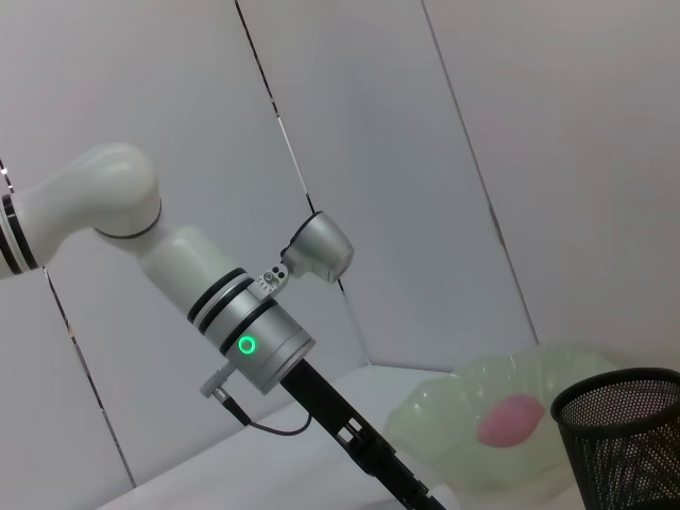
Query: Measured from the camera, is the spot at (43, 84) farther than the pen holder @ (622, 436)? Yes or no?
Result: yes
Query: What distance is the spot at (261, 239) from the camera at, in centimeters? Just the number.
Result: 101.0
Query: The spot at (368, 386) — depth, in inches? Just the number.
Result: 38.0
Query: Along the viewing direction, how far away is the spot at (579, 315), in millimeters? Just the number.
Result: 658
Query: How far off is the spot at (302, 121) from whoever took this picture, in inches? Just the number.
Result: 38.5
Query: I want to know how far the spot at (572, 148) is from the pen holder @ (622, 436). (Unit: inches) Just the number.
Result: 11.9
